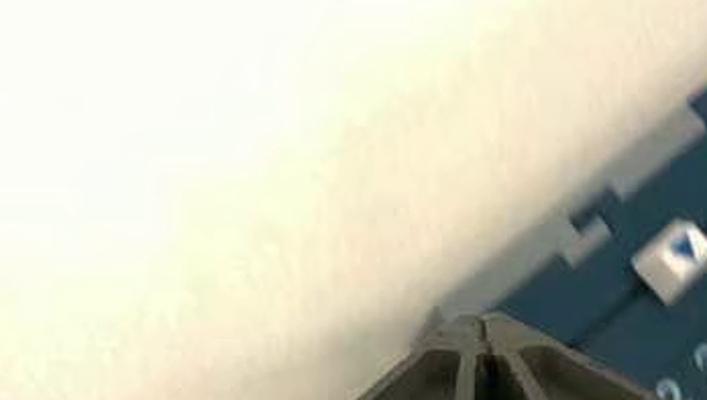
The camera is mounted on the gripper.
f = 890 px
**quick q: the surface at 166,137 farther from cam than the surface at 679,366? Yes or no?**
yes

